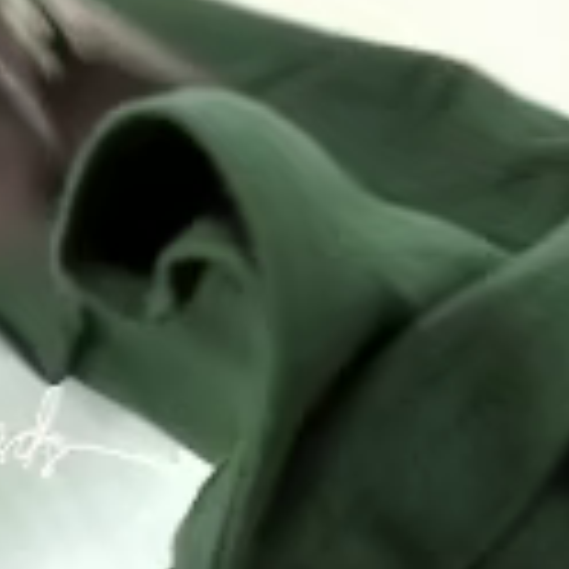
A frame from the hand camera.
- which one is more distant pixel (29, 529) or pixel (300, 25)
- That would be pixel (29, 529).
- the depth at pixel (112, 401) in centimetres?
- I'd say 46.2 cm.
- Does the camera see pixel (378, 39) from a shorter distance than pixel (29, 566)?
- Yes.
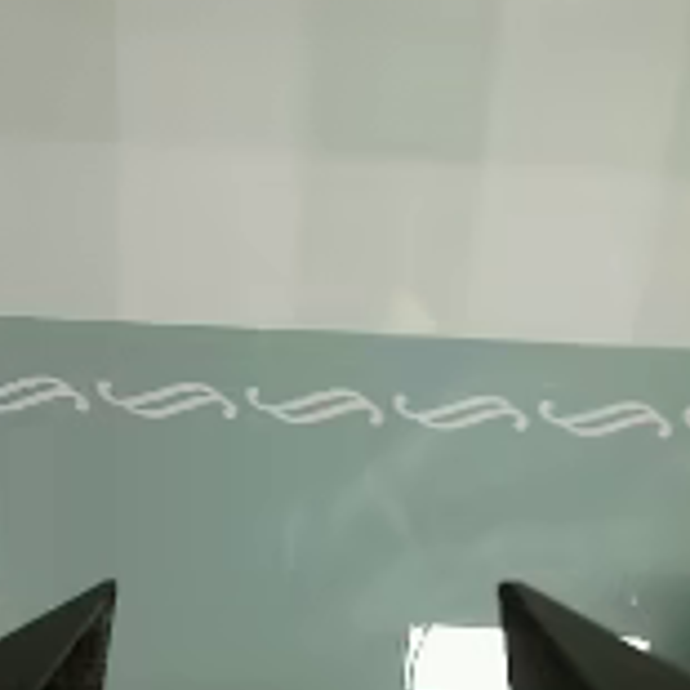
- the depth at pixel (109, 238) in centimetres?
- I'd say 25.2 cm.
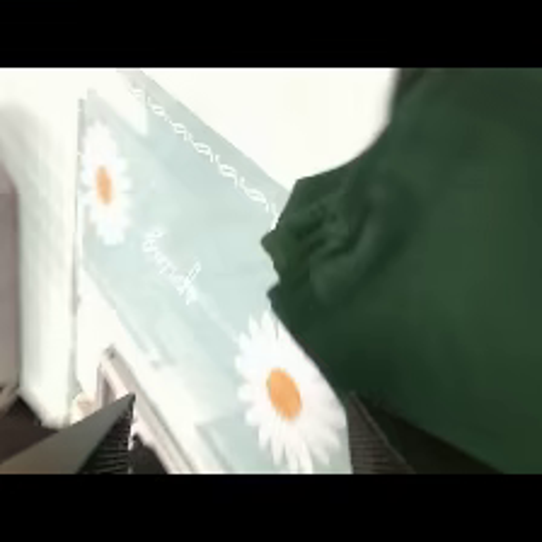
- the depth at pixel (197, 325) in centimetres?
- I'd say 48.4 cm.
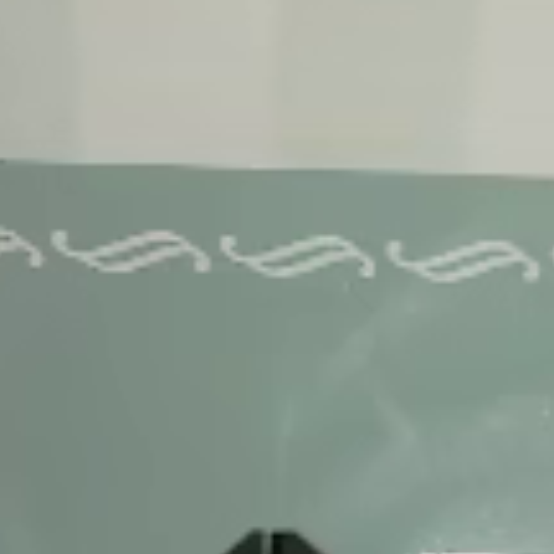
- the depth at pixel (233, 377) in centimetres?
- I'd say 28.5 cm.
